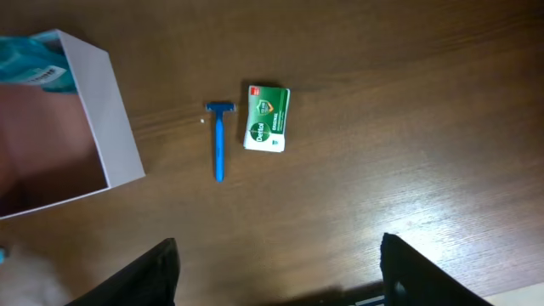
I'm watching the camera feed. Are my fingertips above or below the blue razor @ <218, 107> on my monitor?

below

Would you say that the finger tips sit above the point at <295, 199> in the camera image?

no

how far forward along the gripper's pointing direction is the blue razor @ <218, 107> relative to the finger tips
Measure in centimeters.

31.5cm

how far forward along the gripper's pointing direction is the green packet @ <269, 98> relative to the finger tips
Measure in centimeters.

30.0cm

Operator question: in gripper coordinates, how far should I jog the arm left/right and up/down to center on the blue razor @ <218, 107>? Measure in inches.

left 3.0in; down 1.4in

